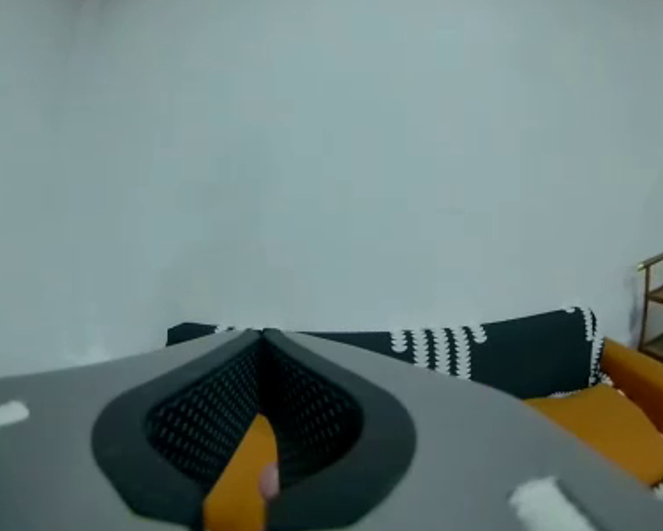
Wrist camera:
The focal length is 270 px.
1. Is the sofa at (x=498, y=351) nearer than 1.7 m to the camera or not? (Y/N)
Y
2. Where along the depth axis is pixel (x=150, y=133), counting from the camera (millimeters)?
It's 780 mm away.
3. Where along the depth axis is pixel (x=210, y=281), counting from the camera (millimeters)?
It's roughly 886 mm from the lens.
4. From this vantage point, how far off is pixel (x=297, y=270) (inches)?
It's 34 in away.
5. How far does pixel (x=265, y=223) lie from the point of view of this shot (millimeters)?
It's roughly 842 mm from the lens.
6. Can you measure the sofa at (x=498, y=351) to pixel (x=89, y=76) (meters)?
I get 2.02 m.
